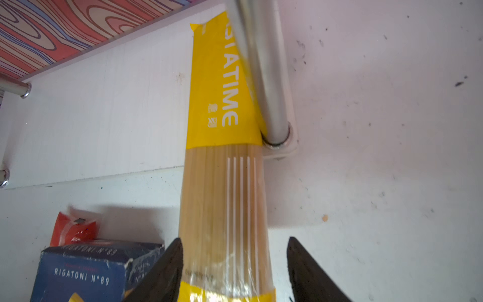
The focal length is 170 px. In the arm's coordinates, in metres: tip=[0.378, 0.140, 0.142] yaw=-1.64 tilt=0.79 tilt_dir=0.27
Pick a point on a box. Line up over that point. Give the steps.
Box: at (94, 271)
Where the gripper would land: (246, 233)
Gap right in the picture ≈ -0.186 m
Gap up in the picture ≈ -0.049 m
Picture right, in the arm's axes = (cos(yaw), sin(yaw)) = (cos(-1.64), sin(-1.64)) = (-0.069, -0.998)
Picture up, in the arm's axes = (-sin(yaw), cos(yaw)) = (0.998, -0.069)
Move = gap right × picture right + gap up × picture up = -0.186 × (-0.069, -0.998) + (-0.049) × (0.998, -0.069) = (-0.036, 0.189) m
New position = tip + move = (0.378, 0.140) + (-0.036, 0.189) = (0.342, 0.329) m
Distance to move = √((-0.036)² + 0.189²) = 0.192 m
Lined up already (within 0.02 m)? 0.192 ≥ 0.02, so no
